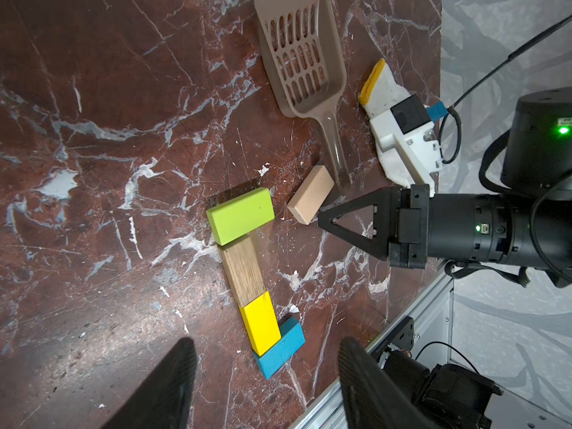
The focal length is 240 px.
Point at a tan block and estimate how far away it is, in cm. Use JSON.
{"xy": [310, 195], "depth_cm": 26.3}
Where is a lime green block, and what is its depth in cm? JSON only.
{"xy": [246, 212], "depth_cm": 21.8}
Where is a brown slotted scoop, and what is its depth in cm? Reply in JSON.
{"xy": [301, 43], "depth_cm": 24.5}
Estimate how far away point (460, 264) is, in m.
0.217
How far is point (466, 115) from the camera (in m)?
0.486
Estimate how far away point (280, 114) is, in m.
0.244
